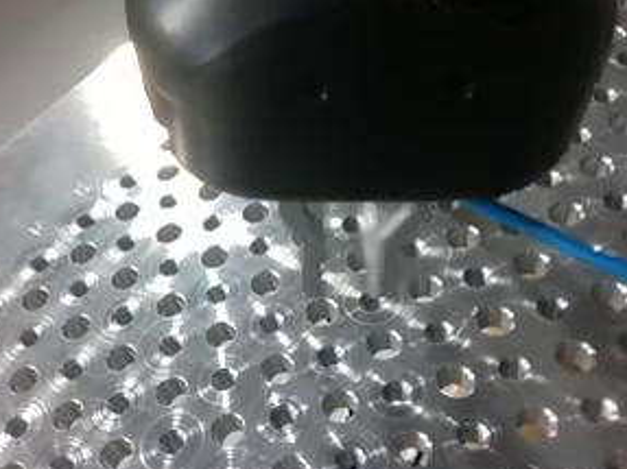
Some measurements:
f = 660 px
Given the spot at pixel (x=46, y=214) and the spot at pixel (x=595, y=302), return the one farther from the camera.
spot at pixel (x=46, y=214)
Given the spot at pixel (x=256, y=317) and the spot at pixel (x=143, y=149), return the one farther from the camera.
spot at pixel (x=143, y=149)
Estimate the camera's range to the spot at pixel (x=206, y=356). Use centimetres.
17.7
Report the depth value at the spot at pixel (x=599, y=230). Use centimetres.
18.1
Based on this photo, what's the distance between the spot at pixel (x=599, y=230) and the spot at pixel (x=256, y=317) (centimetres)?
9.5
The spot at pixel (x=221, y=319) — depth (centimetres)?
18.4
